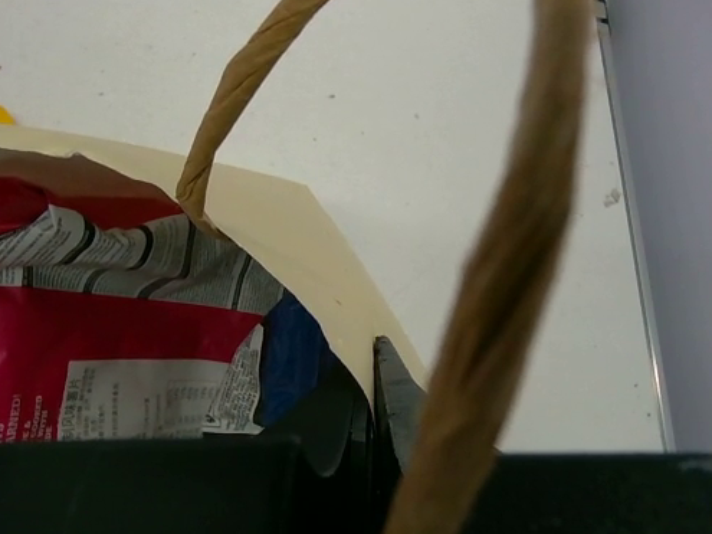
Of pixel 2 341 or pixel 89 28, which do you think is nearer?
pixel 2 341

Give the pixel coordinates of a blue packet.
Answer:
[291,356]

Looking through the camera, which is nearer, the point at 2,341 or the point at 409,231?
the point at 2,341

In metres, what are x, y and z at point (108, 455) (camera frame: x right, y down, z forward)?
(-0.015, 0.011, 0.034)

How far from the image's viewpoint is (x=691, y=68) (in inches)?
21.12

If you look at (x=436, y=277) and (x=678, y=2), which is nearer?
(x=436, y=277)

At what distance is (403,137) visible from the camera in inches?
19.12

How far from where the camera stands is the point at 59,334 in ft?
0.76

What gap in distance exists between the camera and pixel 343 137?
1.541 feet

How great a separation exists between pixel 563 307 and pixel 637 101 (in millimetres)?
278

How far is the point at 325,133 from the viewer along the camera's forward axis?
18.36 inches

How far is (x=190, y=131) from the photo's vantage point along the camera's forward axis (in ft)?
1.43

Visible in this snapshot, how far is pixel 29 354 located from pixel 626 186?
20.63 inches

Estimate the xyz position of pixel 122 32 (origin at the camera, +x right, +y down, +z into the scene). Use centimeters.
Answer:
(-18.2, -18.4, 44.7)

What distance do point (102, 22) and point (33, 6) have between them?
49 mm

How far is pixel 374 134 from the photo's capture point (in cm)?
47.9

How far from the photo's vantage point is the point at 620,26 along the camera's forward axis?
638 mm

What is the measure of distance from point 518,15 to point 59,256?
515mm
